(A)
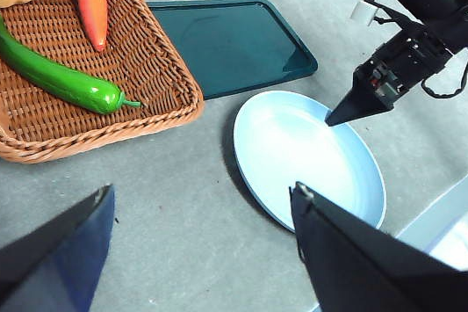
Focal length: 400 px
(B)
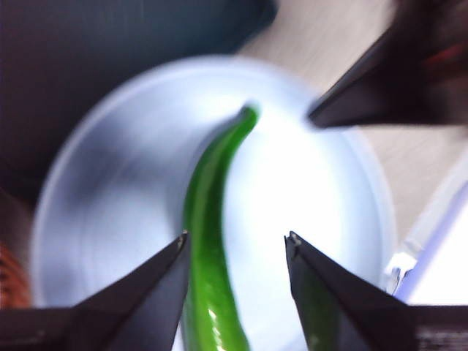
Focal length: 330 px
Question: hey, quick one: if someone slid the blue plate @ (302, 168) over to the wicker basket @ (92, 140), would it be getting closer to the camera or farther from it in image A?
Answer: closer

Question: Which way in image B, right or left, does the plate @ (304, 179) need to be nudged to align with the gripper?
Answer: left

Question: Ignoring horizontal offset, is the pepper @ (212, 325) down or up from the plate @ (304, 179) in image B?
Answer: down

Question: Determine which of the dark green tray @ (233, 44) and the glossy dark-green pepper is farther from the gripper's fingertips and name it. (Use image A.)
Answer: dark green tray

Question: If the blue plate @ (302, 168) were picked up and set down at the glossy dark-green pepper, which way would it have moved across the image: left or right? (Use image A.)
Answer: left

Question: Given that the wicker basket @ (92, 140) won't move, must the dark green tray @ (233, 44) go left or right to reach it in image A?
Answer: left

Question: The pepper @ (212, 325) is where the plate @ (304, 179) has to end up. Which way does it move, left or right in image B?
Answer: left

